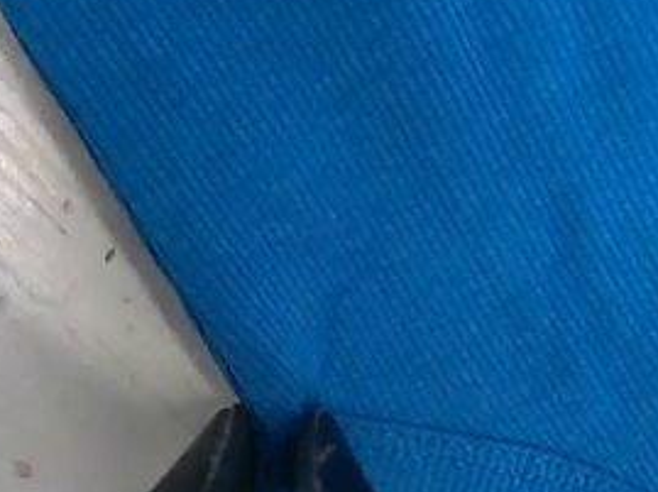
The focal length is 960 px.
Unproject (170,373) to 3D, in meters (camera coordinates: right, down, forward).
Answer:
(-0.024, 0.019, 0.145)

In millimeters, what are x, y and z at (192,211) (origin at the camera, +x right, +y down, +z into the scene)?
(-19, -5, 137)

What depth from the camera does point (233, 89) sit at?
133mm

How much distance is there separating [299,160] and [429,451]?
0.05 metres

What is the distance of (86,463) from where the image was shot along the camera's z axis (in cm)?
14.8

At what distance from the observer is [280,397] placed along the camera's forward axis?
14.7 cm

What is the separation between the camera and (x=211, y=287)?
0.460 ft

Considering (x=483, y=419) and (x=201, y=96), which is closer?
(x=201, y=96)

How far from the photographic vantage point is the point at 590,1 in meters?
0.14

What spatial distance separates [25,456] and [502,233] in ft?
0.27

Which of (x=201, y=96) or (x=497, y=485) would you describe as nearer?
(x=201, y=96)

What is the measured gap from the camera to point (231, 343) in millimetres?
143

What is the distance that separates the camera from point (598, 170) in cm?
14.2

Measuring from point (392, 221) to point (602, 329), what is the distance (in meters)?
0.04

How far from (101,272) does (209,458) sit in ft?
0.12

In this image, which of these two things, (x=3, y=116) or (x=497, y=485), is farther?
(x=497, y=485)

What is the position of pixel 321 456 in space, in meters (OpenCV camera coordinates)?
(-0.001, 0.027, 0.119)

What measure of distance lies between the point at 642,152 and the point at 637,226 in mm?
11

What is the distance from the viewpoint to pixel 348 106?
0.14m

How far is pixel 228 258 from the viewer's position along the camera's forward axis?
0.458 ft

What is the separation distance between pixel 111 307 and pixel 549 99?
70 mm
